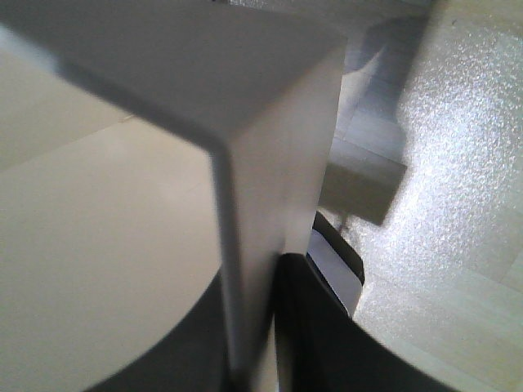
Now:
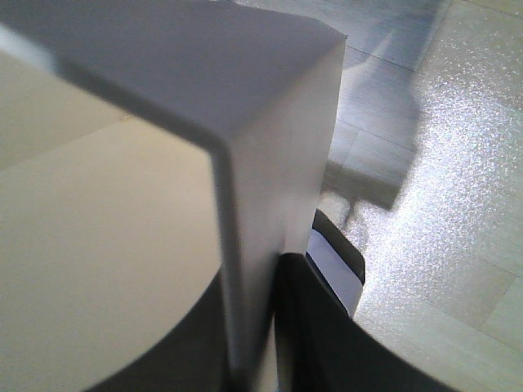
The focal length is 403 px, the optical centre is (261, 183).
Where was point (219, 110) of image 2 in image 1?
moved
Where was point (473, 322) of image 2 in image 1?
[496, 270]
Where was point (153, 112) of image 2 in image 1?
on the gripper
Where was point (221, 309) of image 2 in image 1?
on the gripper
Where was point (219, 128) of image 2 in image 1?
moved
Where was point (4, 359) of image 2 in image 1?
out of view
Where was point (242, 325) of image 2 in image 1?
on the gripper
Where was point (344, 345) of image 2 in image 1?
on the gripper
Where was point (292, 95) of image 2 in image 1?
moved
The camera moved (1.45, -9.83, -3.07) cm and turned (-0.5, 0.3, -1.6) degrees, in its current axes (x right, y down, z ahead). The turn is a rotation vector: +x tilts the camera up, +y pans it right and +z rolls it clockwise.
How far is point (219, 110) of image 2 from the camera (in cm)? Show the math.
Match in image 1: it moved, so can't triangulate
Depth: about 7.6 cm
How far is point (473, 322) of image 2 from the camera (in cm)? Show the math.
Match in image 1: (496, 270)
Lens distortion: small
Corrected for the turn = (496, 270) rotated by (0.5, -0.3, 1.6) degrees = (490, 273)
Parallax in y = 273 - 322 = -49 px
Pixels from centre = 273 - 183 = 90 px
Depth = (focal length * move down - pixels from centre * move ahead) / parallax = (403 * (-9.83) - 90 * (-3.07)) / (-49) = (-3961.49 - (-276.3)) / (-49) = -3685.19 / (-49) = 75.2 cm
